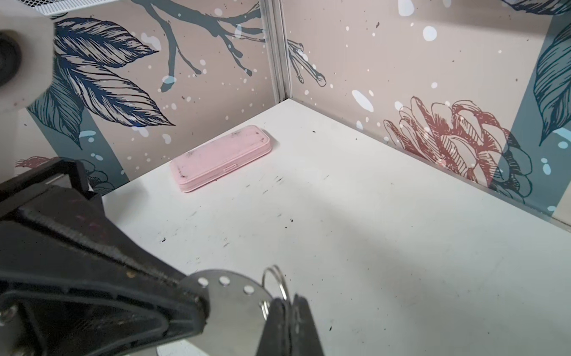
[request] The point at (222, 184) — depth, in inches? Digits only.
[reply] 22
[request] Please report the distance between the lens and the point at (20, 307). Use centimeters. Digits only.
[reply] 11
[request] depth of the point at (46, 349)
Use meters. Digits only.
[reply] 0.12
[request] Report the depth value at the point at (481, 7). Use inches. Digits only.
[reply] 15
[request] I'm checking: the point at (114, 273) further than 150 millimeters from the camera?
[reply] No
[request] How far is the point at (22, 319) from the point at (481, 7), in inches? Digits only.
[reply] 21
